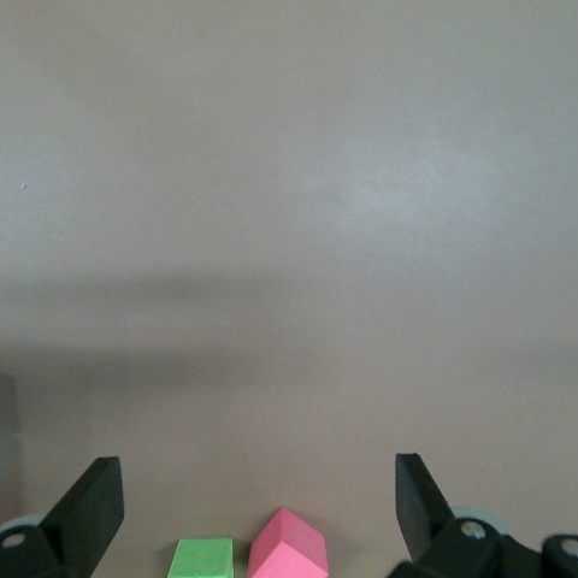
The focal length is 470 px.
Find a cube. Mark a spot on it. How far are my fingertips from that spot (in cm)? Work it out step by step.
Where the fingertips would meet: at (259, 460), depth ≈ 16.4 cm
Cube: at (289, 548), depth ≈ 45.6 cm
Ahead = object depth − fingertip depth = 45.6 − 16.4 = 29.2 cm
Right of the fingertips ≈ 1.0 cm
Down from the fingertips ≈ 19.4 cm
Distance = √(ahead² + right² + down²) = √(29.2² + 1.0² + 19.4²) = 35.1 cm
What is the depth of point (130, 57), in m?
0.452
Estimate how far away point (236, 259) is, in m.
0.476
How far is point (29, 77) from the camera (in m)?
0.454
